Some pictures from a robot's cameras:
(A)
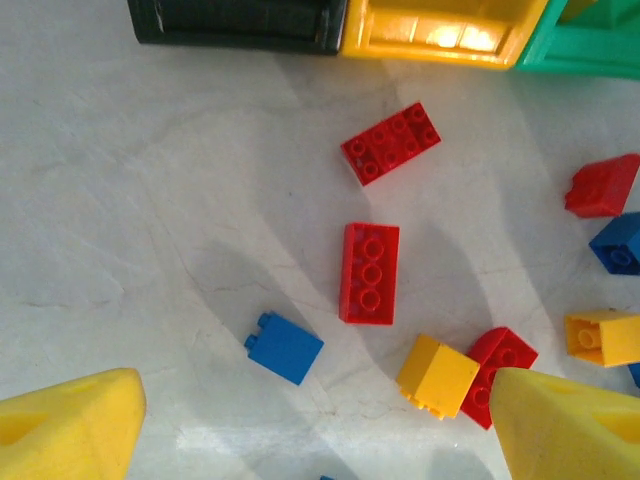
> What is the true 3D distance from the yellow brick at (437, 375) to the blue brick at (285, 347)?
9.7 centimetres
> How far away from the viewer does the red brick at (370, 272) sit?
25.3 centimetres
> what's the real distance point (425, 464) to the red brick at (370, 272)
14.6 centimetres
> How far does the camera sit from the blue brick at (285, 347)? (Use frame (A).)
24.6 centimetres
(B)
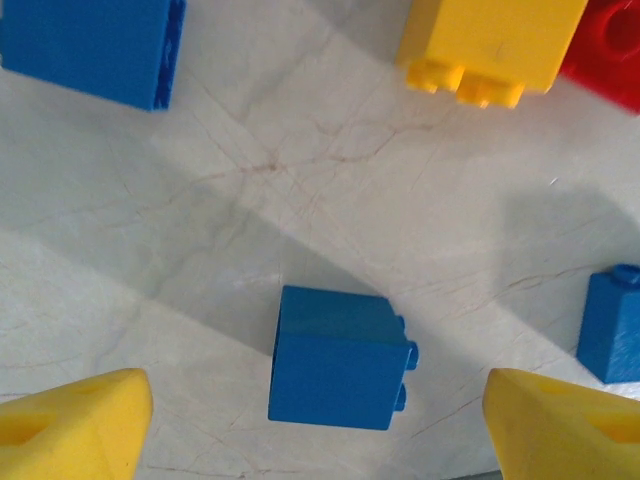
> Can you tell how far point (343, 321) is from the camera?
12.2 centimetres
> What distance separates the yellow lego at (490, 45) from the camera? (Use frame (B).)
8.8 centimetres
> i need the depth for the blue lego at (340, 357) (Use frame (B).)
11.4 centimetres
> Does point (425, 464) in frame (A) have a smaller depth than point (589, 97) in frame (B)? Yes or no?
No
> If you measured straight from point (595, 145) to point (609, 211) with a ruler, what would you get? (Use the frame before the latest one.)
6.6 centimetres
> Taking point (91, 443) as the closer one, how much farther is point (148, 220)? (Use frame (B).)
5.9 centimetres
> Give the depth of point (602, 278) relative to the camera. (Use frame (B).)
13.9 centimetres
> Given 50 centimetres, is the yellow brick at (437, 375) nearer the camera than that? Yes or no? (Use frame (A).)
Yes
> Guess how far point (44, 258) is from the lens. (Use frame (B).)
13.2 centimetres
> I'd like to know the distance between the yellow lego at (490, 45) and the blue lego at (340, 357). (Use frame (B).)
8.8 centimetres
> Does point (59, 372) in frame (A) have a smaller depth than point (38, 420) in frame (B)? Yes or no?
No
